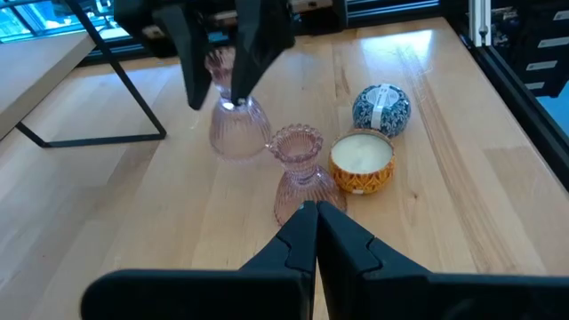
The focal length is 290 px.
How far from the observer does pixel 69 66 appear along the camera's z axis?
0.251 m

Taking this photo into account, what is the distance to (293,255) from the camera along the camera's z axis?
2.53 inches

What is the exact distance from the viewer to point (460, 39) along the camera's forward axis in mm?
425

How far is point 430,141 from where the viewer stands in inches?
12.03

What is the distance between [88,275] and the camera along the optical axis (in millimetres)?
269

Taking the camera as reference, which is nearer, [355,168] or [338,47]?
[355,168]

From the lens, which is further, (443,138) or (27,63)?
(443,138)

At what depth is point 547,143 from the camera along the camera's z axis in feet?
0.912

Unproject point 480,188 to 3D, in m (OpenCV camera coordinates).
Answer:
(0.177, 0.023, 0.261)

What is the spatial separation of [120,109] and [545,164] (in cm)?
54.5

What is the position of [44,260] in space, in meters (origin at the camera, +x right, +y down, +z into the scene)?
(-0.246, 0.099, 0.288)

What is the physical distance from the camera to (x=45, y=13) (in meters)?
3.057

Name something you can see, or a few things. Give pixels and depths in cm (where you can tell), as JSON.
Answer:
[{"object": "pinkish glass holder", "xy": [298, 173]}, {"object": "orange patterned bowl", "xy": [362, 162], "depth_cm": 26.4}]

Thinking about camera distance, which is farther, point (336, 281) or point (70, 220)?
point (70, 220)

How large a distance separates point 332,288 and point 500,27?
23.64 inches

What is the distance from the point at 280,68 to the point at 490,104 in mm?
285

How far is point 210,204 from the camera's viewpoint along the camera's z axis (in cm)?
30.0

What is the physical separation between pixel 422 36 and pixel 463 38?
5.7 centimetres
